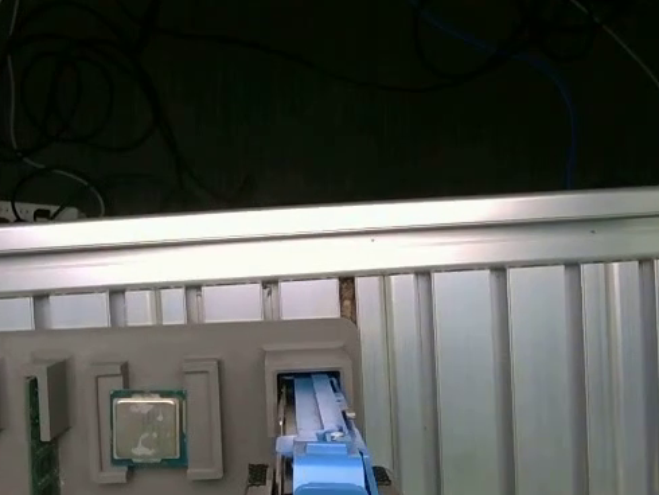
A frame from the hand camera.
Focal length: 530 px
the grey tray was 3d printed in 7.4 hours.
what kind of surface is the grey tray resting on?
it's resting on a silvery metal surface with long grooves running along it.
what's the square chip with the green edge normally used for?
it looks like a computer processor, which is used to run a computer's programs and calculations.
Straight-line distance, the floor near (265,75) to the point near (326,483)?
Estimated: 1.088 m.
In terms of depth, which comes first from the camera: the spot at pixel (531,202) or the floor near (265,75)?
The spot at pixel (531,202).
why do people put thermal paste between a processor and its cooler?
it fills tiny air gaps so heat moves from the processor to the cooler more easily.
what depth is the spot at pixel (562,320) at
0.291 m or so.
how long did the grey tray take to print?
it took 7.4 hours to print.
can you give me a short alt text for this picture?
a computer chip sits in a grey holder on a ribbed metal surface, with a blue gripper beside it and cables in the dark behind.
